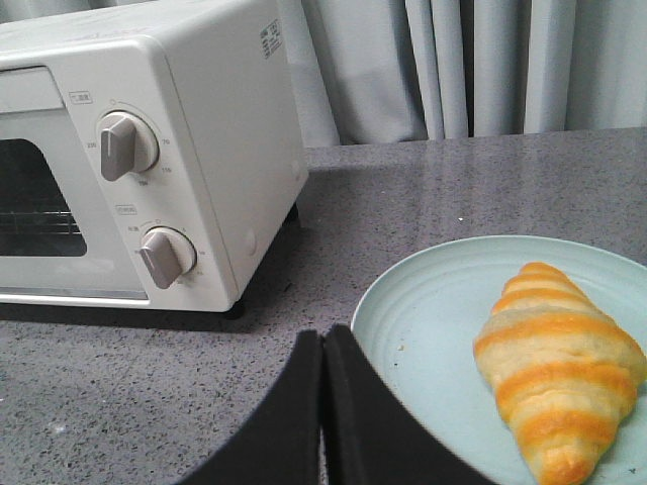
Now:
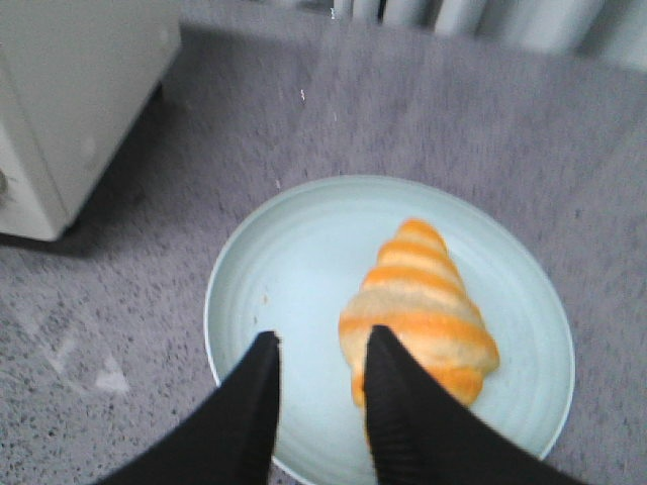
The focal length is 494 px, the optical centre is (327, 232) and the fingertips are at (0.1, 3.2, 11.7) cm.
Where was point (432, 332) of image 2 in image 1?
[562, 329]
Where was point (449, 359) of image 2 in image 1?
[586, 353]
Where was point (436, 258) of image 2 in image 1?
[557, 280]
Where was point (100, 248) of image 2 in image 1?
[261, 324]
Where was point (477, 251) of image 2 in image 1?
[605, 285]
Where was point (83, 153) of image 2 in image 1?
[246, 240]
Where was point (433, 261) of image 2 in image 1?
[554, 282]
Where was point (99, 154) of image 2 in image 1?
[257, 244]
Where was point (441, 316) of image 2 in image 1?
[568, 316]
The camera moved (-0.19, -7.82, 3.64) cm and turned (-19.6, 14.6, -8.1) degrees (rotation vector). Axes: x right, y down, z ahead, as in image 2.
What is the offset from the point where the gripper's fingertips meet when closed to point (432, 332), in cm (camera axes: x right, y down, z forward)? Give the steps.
Same point in image 1: (562, 329)
Lens distortion: small
Corrected for the turn = (562, 329) rotated by (19.6, -14.6, 8.1) degrees = (416, 178)
Parallax in y = 178 - 332 = -154 px
Pixels from centre = 178 - 232 = -54 px
Depth = (focal length * move down - pixels from centre * move ahead) / parallax = (494 * (-7.82) - (-54) * 3.64) / (-154) = (-3863.08 - (-196.56)) / (-154) = -3666.52 / (-154) = 23.8 cm
Right of the camera = (x - centre x) * depth / focal length = (432 - 327) * 23.8 / 494 = 5.1 cm
Down from the camera = (y - centre y) * depth / focal length = (332 - 232) * 23.8 / 494 = 4.8 cm
Offset = (right, down, depth) - fingertips = (5.1, 4.8, 23.8) - (0.1, 3.2, 11.7) = (5.0, 1.6, 12.1) cm
Would the fingertips close on that exact spot? no
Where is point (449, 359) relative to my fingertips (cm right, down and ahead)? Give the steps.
Same point in image 1: (586, 353)
Lens distortion: small
Corrected for the turn = (586, 353) rotated by (19.6, -14.6, 8.1) degrees = (430, 201)
Parallax in y = 201 - 359 = -158 px
Pixels from centre = 201 - 232 = -31 px
Depth = (focal length * move down - pixels from centre * move ahead) / parallax = (494 * (-7.82) - (-31) * 3.64) / (-158) = (-3863.08 - (-112.84)) / (-158) = -3750.24 / (-158) = 23.7 cm
Right of the camera = (x - centre x) * depth / focal length = (449 - 327) * 23.7 / 494 = 5.9 cm
Down from the camera = (y - centre y) * depth / focal length = (359 - 232) * 23.7 / 494 = 6.1 cm
Offset = (right, down, depth) - fingertips = (5.9, 6.1, 23.7) - (0.1, 3.2, 11.7) = (5.8, 2.9, 12.0) cm
Would the fingertips close on that exact spot? no
